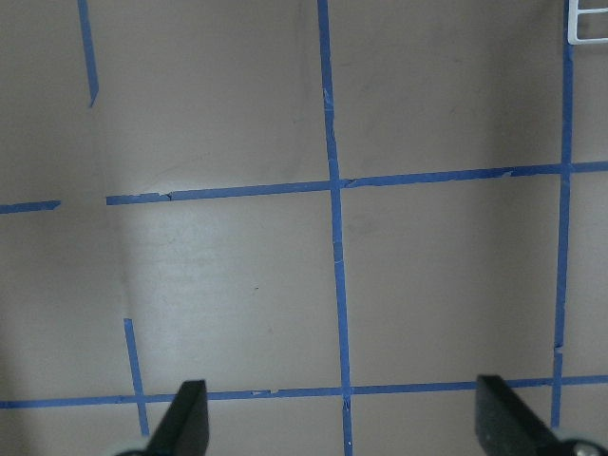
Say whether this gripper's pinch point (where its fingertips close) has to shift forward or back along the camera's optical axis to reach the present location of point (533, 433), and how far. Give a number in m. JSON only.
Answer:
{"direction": "back", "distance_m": 0.050}

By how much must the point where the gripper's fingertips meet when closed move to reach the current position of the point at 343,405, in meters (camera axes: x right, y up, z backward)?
(0.032, -0.149, -0.355)

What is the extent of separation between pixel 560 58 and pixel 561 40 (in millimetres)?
17

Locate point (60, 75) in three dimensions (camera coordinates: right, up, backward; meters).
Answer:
(-0.257, 0.160, -0.460)

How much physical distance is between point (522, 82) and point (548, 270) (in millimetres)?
199

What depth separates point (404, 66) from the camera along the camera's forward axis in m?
0.441

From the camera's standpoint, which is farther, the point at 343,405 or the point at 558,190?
the point at 343,405

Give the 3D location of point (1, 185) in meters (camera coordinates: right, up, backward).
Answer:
(-0.336, 0.047, -0.485)

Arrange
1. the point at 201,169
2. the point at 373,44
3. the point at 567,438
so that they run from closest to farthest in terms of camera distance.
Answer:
the point at 373,44 < the point at 201,169 < the point at 567,438

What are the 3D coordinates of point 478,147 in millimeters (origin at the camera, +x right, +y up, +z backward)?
(176, 82, -452)

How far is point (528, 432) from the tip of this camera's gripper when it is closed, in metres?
0.067

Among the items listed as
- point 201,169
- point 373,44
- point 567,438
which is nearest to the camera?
point 373,44

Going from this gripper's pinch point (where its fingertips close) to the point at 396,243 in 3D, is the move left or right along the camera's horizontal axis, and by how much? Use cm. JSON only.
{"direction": "right", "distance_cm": 8.6}

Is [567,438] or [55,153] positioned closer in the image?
[55,153]

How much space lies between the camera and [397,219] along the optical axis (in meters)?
0.471

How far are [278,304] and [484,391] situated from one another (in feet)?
1.214

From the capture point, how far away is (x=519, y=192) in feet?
1.505

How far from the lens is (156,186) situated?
0.477 metres

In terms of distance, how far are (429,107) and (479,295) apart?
209mm

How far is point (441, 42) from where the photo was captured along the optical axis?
1.428 ft

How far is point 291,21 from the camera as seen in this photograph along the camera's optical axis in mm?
439

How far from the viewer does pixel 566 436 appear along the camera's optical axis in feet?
1.663

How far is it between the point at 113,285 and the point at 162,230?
0.291 feet

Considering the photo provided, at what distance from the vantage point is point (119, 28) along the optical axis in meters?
0.448

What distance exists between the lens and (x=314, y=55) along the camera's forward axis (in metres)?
0.444

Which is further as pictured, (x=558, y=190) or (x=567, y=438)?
(x=567, y=438)

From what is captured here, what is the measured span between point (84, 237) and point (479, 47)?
46.2cm
